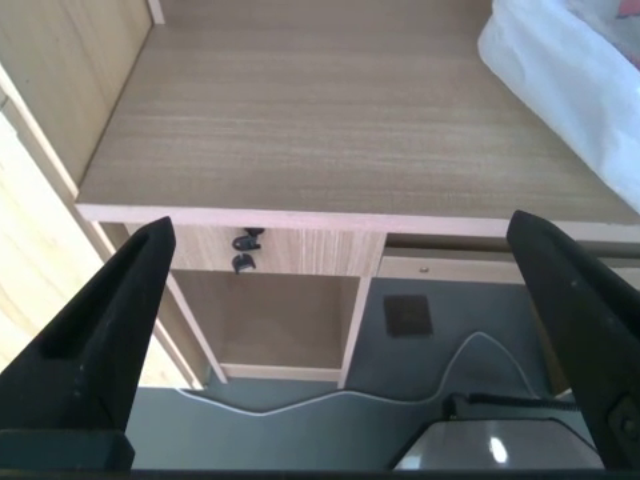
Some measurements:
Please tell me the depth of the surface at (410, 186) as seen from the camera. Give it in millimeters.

Looks like 437 millimeters.

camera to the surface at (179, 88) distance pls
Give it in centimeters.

Somewhere near 51 centimeters.

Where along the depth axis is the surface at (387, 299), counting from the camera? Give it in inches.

The surface at (387, 299) sits about 44 inches away.

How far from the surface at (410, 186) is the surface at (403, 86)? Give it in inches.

Estimated: 6 inches.

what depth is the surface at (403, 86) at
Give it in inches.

21 inches from the camera.

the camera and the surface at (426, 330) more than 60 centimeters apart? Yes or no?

Yes.

